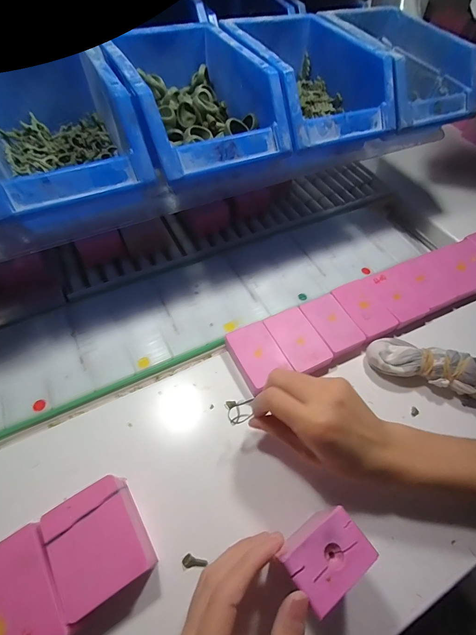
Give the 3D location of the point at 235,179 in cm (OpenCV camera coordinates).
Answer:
(-0.2, -13.9, 32.6)

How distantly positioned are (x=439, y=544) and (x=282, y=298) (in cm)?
26.1

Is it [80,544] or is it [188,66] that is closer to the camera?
[80,544]

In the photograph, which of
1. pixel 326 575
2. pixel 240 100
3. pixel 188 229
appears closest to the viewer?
pixel 326 575

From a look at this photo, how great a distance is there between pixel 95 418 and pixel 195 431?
92 mm

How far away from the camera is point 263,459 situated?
0.270m

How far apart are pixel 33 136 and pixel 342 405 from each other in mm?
381

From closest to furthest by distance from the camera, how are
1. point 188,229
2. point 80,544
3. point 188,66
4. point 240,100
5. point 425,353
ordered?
point 80,544 → point 425,353 → point 240,100 → point 188,66 → point 188,229

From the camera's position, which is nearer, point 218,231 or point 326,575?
point 326,575

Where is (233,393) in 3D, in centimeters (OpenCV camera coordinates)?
(-0.4, 7.5, 30.4)

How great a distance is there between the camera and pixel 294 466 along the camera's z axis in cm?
26.6

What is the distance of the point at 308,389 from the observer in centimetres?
22.9

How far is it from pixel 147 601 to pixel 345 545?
14.7 centimetres

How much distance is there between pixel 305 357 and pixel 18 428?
0.268m

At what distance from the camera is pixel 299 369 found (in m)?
0.301

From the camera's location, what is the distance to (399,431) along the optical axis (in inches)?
9.43

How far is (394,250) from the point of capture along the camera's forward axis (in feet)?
1.363

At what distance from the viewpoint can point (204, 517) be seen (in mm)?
243

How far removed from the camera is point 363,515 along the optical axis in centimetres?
24.5

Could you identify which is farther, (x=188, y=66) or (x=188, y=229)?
(x=188, y=229)

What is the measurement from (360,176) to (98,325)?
47.0cm

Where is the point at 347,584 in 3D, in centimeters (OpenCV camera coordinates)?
(6.1, 15.0, 16.7)

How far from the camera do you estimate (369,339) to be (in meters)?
0.326
